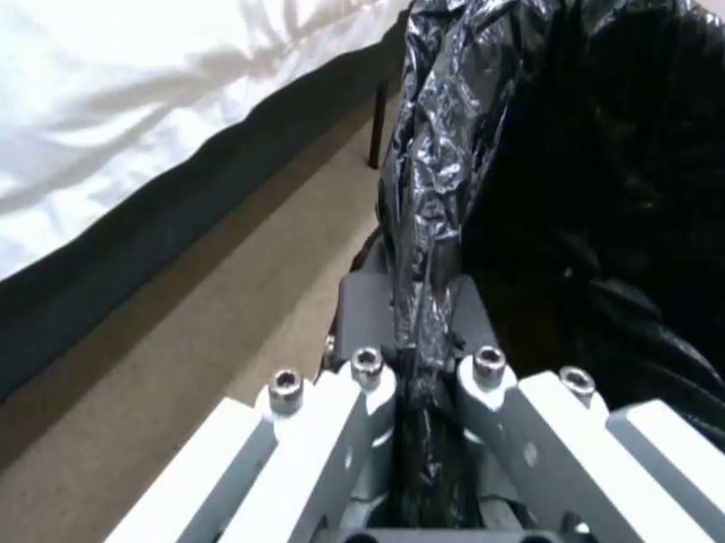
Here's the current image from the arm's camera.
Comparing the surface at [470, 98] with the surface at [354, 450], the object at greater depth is the surface at [470, 98].
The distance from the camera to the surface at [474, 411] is 9.0 centimeters.
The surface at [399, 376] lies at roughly 10.0 centimeters from the camera.
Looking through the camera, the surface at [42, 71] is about 22.8 centimeters away.
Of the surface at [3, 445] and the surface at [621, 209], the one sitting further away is the surface at [3, 445].
